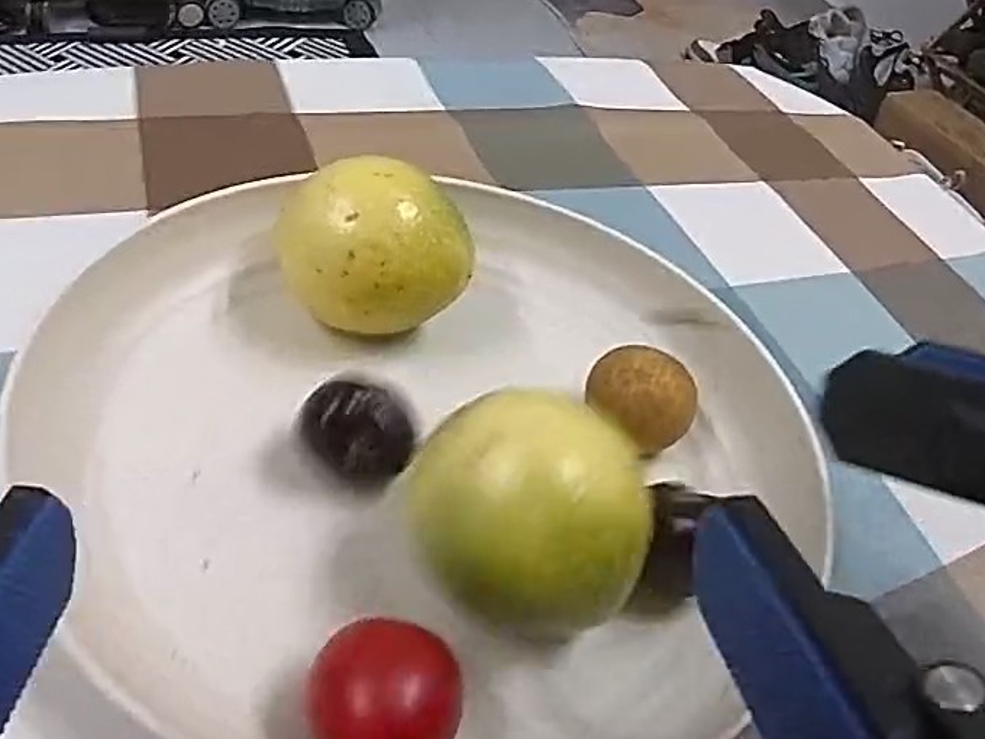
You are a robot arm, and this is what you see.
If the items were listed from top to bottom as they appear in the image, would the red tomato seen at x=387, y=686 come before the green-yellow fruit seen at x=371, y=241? no
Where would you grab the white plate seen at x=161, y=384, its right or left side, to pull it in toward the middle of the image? right
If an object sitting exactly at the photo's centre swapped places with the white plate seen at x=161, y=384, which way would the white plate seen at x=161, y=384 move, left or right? right
